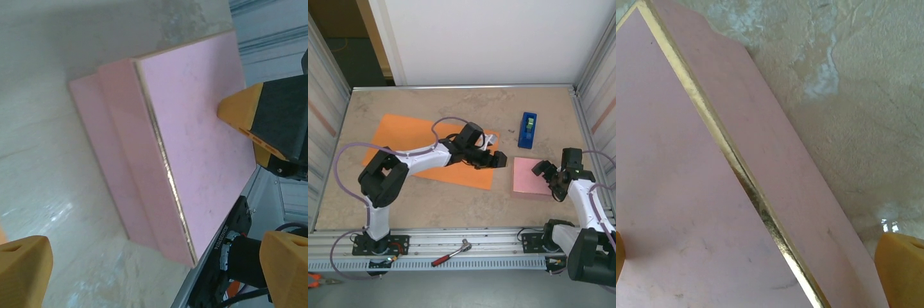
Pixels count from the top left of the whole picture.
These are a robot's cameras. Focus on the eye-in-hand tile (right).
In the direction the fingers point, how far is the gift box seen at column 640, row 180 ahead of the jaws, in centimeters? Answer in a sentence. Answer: To be level with the gift box seen at column 640, row 180, the gripper must still advance 0.5 cm.
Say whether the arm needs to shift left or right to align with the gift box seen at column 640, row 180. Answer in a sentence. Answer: Aligning the TCP with the gift box seen at column 640, row 180 requires a shift to the left.
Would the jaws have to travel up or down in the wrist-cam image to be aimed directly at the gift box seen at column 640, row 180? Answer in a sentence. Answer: To aim directly at the gift box seen at column 640, row 180, the end effector must shift, in its own camera frame, up.
